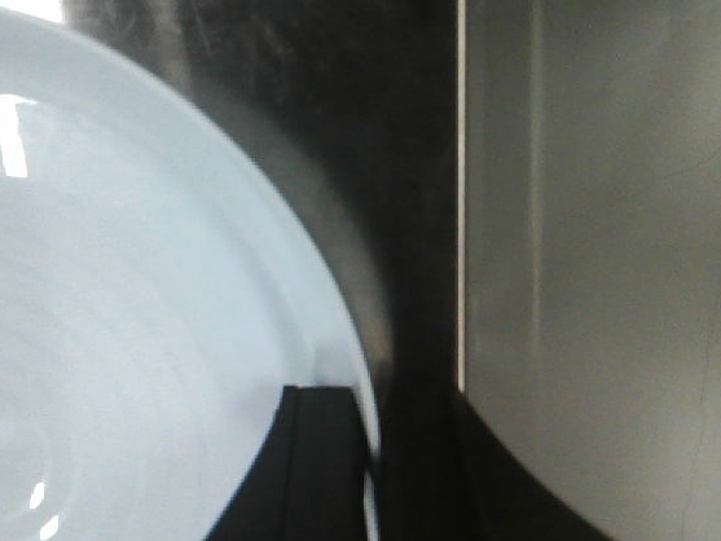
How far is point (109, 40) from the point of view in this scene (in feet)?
0.391

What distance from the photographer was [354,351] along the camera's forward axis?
117 millimetres

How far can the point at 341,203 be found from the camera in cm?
12.4

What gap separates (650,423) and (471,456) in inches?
34.33

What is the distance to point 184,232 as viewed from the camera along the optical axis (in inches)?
4.71

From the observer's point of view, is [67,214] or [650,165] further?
[650,165]

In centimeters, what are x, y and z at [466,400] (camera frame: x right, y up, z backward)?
(1.9, -2.3, -11.5)

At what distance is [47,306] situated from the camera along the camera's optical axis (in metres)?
0.136

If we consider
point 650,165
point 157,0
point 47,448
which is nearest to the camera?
point 157,0

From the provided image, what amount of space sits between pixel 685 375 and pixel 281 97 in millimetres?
869

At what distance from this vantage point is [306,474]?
0.291 feet

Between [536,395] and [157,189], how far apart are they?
82.9 centimetres

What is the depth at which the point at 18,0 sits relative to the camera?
117 mm

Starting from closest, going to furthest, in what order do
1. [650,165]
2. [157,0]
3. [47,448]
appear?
[157,0] → [47,448] → [650,165]

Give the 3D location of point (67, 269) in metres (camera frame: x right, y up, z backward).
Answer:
(-0.060, 0.000, -0.133)

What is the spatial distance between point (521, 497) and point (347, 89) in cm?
7.8

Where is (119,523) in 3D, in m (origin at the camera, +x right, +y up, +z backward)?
(-0.053, -0.056, -0.143)

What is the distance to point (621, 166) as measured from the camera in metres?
0.831

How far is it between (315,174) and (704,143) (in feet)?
2.731

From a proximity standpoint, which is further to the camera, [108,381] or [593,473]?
[593,473]

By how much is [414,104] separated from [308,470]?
0.069 metres

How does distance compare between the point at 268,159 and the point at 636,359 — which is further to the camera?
the point at 636,359

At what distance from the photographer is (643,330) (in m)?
0.845
